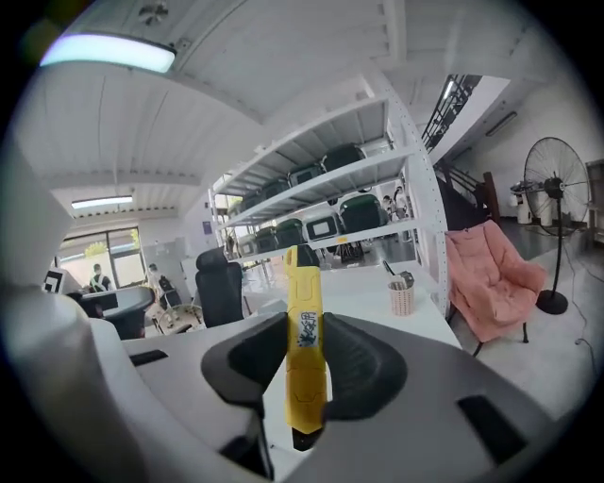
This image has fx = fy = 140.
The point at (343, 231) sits 1.14 m from the camera.
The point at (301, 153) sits 1.31 m from the camera.
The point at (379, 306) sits 0.52 m from the camera.
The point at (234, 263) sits 1.09 m from the camera.
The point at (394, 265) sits 1.34 m from the camera.
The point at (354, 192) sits 1.50 m from the camera.
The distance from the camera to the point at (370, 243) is 4.98 m.
